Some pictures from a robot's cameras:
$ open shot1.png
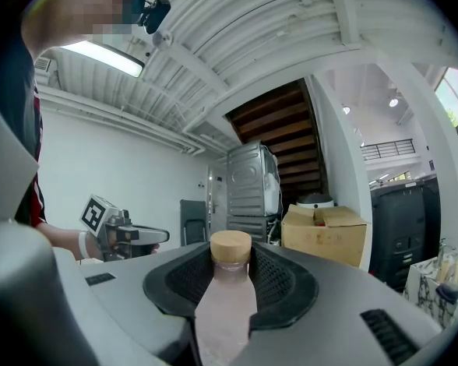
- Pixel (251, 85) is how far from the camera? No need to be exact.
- 4 ft
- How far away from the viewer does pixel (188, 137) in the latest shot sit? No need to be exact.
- 8 ft
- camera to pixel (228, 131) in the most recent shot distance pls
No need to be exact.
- 7 ft
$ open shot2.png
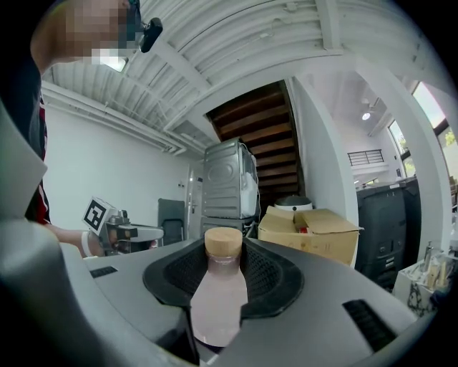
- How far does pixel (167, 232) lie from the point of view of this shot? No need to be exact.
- 6 ft
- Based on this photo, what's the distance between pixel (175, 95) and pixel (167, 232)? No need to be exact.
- 8 ft
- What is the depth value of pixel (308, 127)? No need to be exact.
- 4 ft
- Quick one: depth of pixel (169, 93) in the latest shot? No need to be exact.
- 4 ft
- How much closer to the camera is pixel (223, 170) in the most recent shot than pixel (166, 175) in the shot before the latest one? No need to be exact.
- 4 ft
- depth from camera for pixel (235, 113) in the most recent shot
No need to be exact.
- 5 ft
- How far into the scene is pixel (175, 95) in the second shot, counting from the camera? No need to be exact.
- 4 ft
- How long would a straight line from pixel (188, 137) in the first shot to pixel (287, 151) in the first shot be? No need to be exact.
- 7 ft
